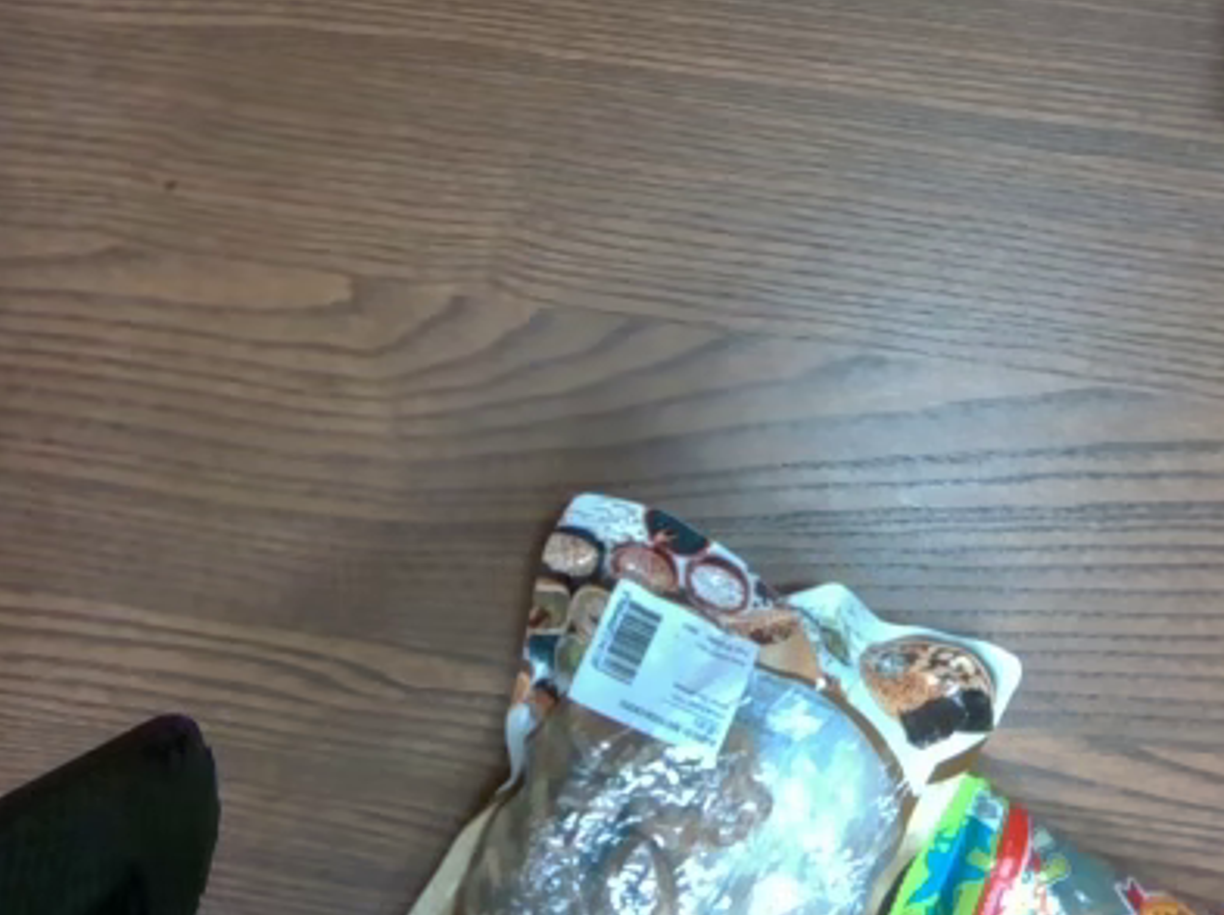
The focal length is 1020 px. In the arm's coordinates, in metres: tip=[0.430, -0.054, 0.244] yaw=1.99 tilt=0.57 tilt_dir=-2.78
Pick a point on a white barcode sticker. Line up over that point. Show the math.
White barcode sticker: pixel (661, 676)
Where the gripper would land: (709, 607)
Error right in the picture ≈ -0.013 m
Error up in the picture ≈ -0.020 m
Picture right, in the arm's axes = (cos(yaw), sin(yaw)) = (cos(1.99), sin(1.99)) = (-0.407, 0.913)
Picture up, in the arm's axes = (-sin(yaw), cos(yaw)) = (-0.913, -0.407)
Move = error right * picture right + error up * picture up = -0.013 * (-0.407, 0.913) + (-0.020) * (-0.913, -0.407) = (0.024, -0.004) m
Goal = tip + move = (0.430, -0.054) + (0.024, -0.004) = (0.454, -0.058) m
Length of the move = sqrt(0.024^2 + (-0.004)^2) = 0.024 m
Already lined up (within 0.02 m)? 0.024 >= 0.02, so no
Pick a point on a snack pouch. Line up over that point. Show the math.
Snack pouch: pixel (745, 726)
Where the gripper would land: (709, 607)
Error right in the picture ≈ 0.012 m
Error up in the picture ≈ -0.035 m
Picture right, in the arm's axes = (cos(yaw), sin(yaw)) = (cos(1.99), sin(1.99)) = (-0.407, 0.913)
Picture up, in the arm's axes = (-sin(yaw), cos(yaw)) = (-0.913, -0.407)
Move = error right * picture right + error up * picture up = 0.012 * (-0.407, 0.913) + (-0.035) * (-0.913, -0.407) = (0.027, 0.025) m
Goal = tip + move = (0.430, -0.054) + (0.027, 0.025) = (0.457, -0.029) m
Length of the move = sqrt(0.027^2 + 0.025^2) = 0.037 m
Already lined up (within 0.02 m)? 0.037 >= 0.02, so no
